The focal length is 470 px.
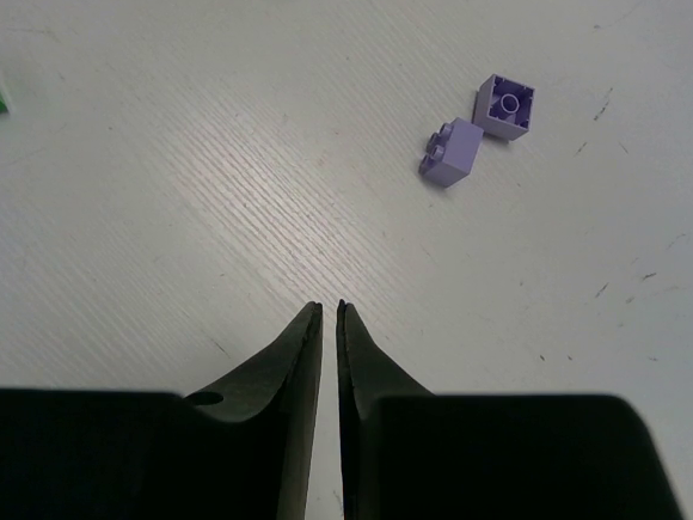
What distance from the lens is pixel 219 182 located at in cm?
27.8

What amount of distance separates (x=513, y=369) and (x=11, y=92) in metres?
0.343

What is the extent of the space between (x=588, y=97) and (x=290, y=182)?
0.774ft

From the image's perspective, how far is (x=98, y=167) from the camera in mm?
264

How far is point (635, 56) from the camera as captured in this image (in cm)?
36.3

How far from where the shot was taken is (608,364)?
325mm

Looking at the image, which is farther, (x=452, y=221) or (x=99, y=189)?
(x=452, y=221)

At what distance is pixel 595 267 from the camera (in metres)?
0.332

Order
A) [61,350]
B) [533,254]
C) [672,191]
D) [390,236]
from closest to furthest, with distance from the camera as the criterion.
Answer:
[61,350] < [390,236] < [533,254] < [672,191]

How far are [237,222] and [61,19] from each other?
6.05 inches

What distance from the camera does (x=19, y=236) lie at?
250 mm

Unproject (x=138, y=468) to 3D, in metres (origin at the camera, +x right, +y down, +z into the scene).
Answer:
(-0.014, 0.014, 0.031)

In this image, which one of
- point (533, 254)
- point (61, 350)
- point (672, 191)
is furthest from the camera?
point (672, 191)

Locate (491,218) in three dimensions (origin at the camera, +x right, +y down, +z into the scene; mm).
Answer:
(99, -28, 317)

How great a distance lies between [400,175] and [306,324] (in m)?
0.198

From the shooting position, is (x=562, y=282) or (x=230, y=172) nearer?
(x=230, y=172)

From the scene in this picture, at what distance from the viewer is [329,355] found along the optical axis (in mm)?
100

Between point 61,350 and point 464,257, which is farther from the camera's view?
point 464,257

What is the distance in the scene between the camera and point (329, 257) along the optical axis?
11.34 inches

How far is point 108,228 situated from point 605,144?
13.57 inches

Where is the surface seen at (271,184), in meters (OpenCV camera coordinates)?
(-0.045, -0.046, 0.285)

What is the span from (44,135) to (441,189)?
238 millimetres

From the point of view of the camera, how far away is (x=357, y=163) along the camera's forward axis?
11.80 inches
